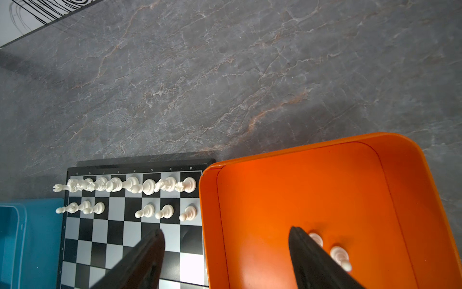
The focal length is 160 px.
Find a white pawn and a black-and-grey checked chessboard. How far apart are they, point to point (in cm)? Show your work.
White pawn: at (166, 213), depth ≈ 20.7 cm
Black-and-grey checked chessboard: at (100, 237), depth ≈ 24.8 cm
Offset in the image plane ≈ 12.8 cm
Depth offset = 24.8 - 20.7 = 4.1 cm
Total distance = sqrt(offset in the image plane^2 + depth offset^2) = sqrt(12.8^2 + 4.1^2) = 13.4 cm
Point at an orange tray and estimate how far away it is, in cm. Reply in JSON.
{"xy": [353, 189], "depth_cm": 17.1}
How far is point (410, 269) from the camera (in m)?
0.15
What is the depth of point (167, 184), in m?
0.20
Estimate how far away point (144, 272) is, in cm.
7.4
